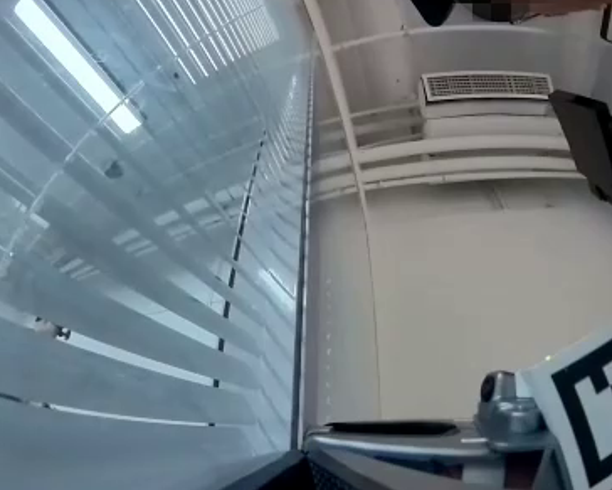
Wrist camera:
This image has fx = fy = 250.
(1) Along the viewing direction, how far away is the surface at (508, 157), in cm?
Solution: 156.2 centimeters
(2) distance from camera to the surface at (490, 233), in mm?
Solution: 1705 millimeters
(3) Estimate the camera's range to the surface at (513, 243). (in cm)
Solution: 161.7 centimeters
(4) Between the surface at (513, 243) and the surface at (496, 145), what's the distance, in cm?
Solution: 69.7 centimeters
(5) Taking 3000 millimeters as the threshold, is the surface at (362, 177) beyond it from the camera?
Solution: no
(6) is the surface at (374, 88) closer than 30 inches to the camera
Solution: no
